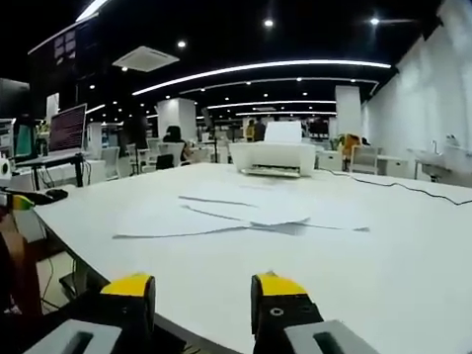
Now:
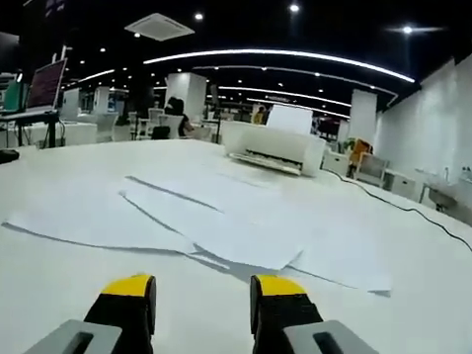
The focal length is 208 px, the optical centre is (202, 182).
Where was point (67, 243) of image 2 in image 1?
[177, 236]
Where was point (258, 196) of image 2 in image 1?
[273, 195]
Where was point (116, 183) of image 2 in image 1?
[173, 201]
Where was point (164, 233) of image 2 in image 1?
[229, 221]
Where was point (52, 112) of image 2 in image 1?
[82, 153]
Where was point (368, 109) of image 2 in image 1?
[353, 102]
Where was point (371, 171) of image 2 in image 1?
[365, 161]
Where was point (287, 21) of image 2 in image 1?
[263, 34]
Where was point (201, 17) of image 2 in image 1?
[184, 44]
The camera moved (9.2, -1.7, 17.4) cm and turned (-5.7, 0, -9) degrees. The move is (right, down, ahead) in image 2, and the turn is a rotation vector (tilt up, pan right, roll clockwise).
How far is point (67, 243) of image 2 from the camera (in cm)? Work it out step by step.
Match in image 1: (177, 236)
Lens distortion: too large to triangulate
Estimated depth ≈ 18.5 cm
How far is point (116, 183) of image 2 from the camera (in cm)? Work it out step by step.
Match in image 1: (173, 201)
Lens distortion: too large to triangulate
Estimated depth ≈ 38.6 cm
